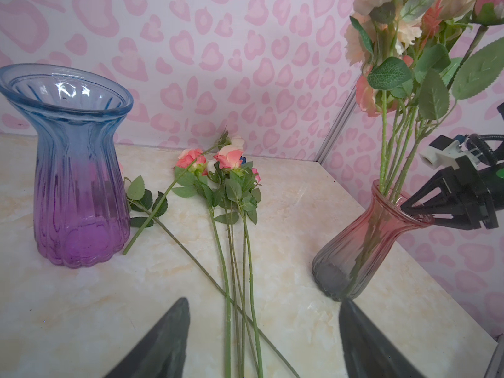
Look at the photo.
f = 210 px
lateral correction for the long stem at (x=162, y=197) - Left: 7.3 inches.
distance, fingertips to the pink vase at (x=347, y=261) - 13.1 inches.
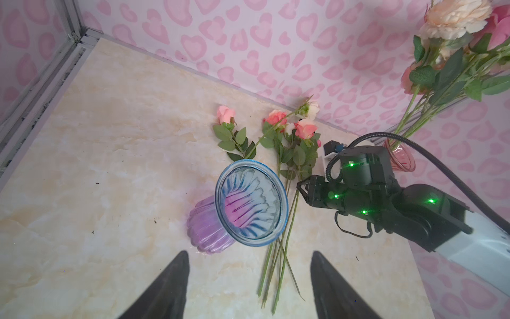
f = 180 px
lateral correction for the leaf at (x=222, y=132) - Left: 2.6 inches.
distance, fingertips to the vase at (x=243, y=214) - 6.1 inches.
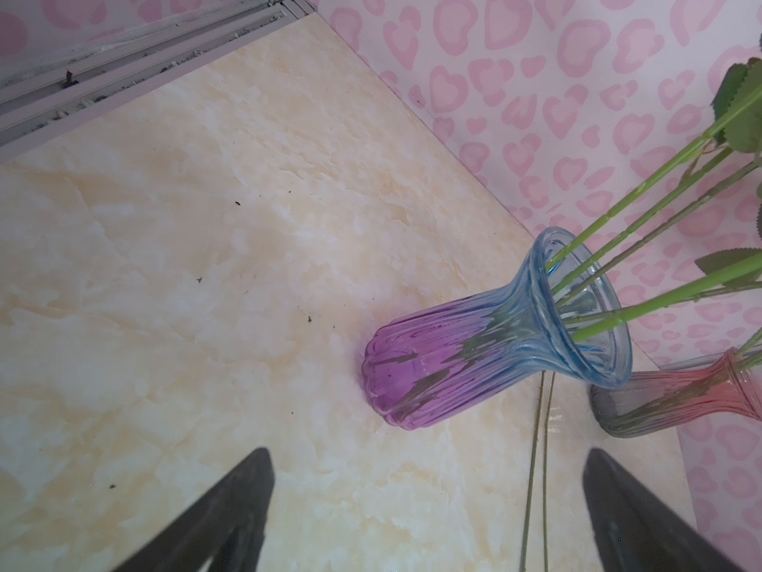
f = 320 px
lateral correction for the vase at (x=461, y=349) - Right: 1.2 inches.
